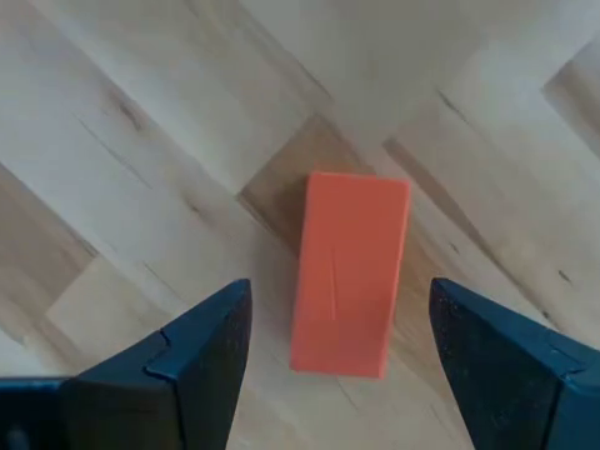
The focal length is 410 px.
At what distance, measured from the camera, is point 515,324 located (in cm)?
7.7

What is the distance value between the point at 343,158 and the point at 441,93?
3.8 cm

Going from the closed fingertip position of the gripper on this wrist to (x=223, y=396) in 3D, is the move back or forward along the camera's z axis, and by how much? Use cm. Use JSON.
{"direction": "back", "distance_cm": 2.8}

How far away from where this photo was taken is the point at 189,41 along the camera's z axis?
0.128 m

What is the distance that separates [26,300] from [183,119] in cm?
8.2

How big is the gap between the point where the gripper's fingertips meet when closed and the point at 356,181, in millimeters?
32

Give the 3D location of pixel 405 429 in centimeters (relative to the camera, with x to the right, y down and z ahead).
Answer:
(3.8, 7.3, 14.4)

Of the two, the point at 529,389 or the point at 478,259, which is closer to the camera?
the point at 529,389

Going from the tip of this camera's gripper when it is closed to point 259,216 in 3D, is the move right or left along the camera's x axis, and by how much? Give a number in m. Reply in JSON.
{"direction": "left", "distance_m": 0.026}

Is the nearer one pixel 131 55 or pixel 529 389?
pixel 529 389

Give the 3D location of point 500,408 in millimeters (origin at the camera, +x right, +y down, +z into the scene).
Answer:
(37, 34, 73)

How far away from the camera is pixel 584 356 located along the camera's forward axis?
64 mm

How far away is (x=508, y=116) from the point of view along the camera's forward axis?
13.0 cm

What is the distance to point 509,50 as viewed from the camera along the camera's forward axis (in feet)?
0.418

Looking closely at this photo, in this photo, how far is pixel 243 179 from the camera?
133 mm

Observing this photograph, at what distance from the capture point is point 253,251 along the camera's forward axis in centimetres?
13.6

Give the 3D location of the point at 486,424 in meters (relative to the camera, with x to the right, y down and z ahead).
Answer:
(0.037, 0.039, 0.078)

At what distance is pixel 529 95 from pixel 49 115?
0.155m

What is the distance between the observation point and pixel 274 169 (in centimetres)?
13.3

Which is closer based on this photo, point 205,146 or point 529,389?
point 529,389

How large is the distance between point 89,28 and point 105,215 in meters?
0.059

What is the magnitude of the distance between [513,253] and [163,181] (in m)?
0.119

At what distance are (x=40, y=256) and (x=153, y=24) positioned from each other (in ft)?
0.279

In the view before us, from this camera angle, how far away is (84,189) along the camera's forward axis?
134 millimetres

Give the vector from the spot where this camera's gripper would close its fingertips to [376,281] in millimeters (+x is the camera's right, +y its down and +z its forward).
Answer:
(10, -2, 9)
